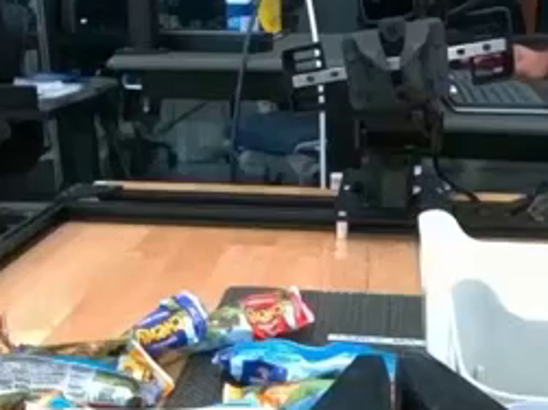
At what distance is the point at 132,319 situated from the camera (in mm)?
583

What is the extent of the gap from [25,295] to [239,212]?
0.28 m

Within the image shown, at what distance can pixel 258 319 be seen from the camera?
0.52 meters

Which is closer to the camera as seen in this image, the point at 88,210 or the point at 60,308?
the point at 60,308

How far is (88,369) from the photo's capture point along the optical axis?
415 millimetres

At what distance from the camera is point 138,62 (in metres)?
1.16

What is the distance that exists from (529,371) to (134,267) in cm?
39.7

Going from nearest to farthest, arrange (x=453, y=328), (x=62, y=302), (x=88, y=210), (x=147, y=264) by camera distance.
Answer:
(x=453, y=328) < (x=62, y=302) < (x=147, y=264) < (x=88, y=210)

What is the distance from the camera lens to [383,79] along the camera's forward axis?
0.63 meters

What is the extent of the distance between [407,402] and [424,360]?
0.01m

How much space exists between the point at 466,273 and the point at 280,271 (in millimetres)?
249

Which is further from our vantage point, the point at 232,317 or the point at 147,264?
the point at 147,264

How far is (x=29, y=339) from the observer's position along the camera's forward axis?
1.797ft

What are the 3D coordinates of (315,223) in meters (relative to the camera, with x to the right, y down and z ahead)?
(0.048, 0.022, 0.811)

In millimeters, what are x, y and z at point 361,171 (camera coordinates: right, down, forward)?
(96, -36, 775)

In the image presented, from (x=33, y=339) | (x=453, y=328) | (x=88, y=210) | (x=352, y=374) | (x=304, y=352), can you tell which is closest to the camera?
(x=352, y=374)

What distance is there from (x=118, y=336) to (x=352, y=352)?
0.17 metres

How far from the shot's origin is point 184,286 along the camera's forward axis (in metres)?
0.65

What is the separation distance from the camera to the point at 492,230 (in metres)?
0.76

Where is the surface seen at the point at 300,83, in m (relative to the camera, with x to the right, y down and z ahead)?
(0.027, -0.122, 0.730)

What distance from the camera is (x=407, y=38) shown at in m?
0.62

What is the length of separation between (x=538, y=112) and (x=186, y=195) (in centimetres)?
63.3

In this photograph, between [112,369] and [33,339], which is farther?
[33,339]
